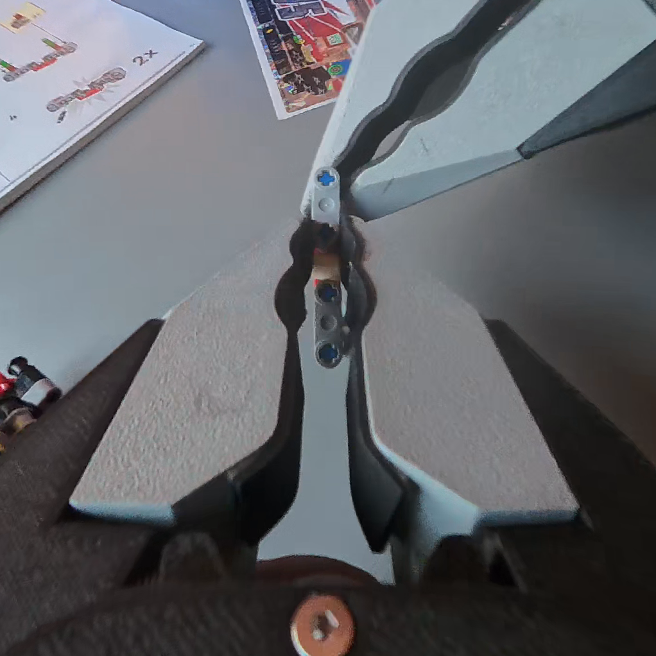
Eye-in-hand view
Checking: how far is the point at [212, 62] from my camera right now?
A. 111.7 centimetres
B. 27.9 centimetres
C. 55.8 centimetres
Answer: B. 27.9 centimetres
What is the depth value of the thin grey beam at [327, 326]?
A. 38.0 centimetres
B. 22.8 centimetres
C. 13.7 centimetres
Answer: C. 13.7 centimetres
Is the camera more than 12 centimetres away from the table at [126, 219]?
A. No
B. Yes
Answer: B. Yes
Which one is deeper in the image, the point at [69, 462] or the point at [102, 319]?
A. the point at [69, 462]
B. the point at [102, 319]
Answer: B. the point at [102, 319]
Distance of the point at [316, 588] from the lens?
A. 2.9 centimetres
B. 5.7 centimetres
Answer: B. 5.7 centimetres
